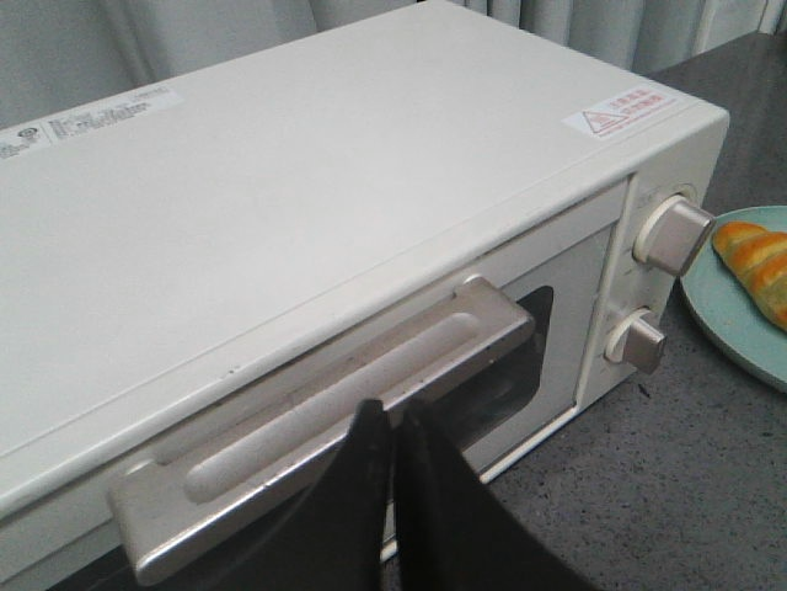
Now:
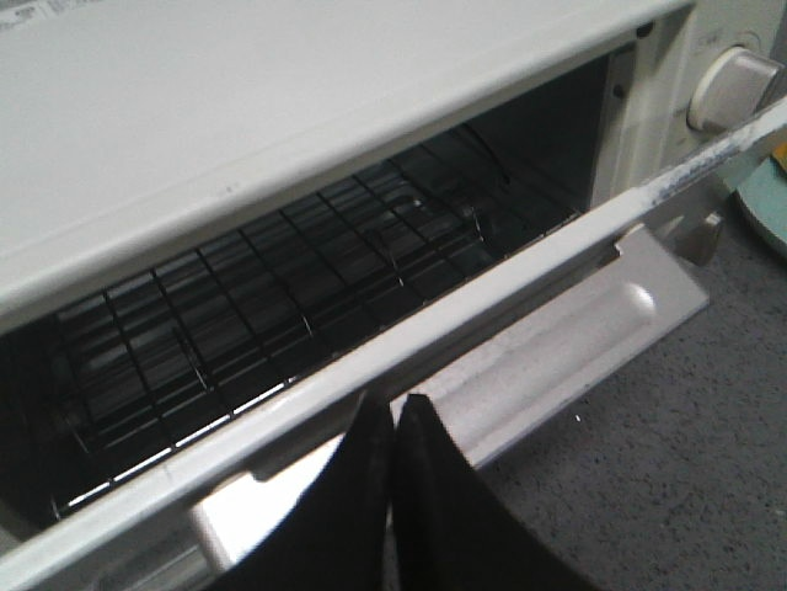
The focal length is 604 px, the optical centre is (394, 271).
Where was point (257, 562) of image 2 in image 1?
on the gripper
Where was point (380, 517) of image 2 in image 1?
on the gripper
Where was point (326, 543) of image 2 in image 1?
on the gripper
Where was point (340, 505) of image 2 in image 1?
on the gripper
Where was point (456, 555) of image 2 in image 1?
on the gripper
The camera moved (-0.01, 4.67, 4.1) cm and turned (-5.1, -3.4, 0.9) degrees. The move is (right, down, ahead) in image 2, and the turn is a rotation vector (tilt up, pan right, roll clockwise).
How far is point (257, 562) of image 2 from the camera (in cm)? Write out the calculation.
Match in image 1: it moves with the camera, so can't triangulate
Depth ~ 6.4 cm
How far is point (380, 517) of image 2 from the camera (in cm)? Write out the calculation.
Match in image 1: it moves with the camera, so can't triangulate
Depth ~ 7.7 cm
